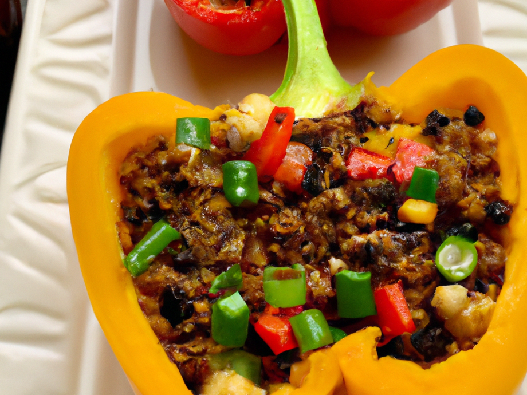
### How long is the chopped green onion at (149, 248) physically? No need to be exact. Use a full sentence.
The overall length of the chopped green onion at (149, 248) works out to 0.01 m.

### camera to the corn kernel at (417, 212) distance pls
No need to be exact. Use a full sentence.
The corn kernel at (417, 212) lies at roughly 0.18 m from the camera.

### For this image, determine the depth of the diced red bell pepper at (271, 143). No need to be exact. Use a full sentence.
The diced red bell pepper at (271, 143) is at a depth of 0.18 m.

